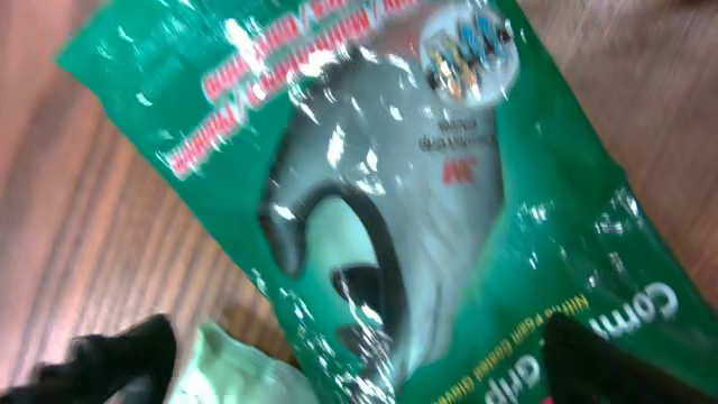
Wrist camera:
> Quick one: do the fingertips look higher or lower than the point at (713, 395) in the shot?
higher
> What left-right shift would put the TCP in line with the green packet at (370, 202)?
0.004 m right
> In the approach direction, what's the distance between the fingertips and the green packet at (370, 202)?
around 0.036 m
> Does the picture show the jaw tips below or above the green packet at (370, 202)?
below
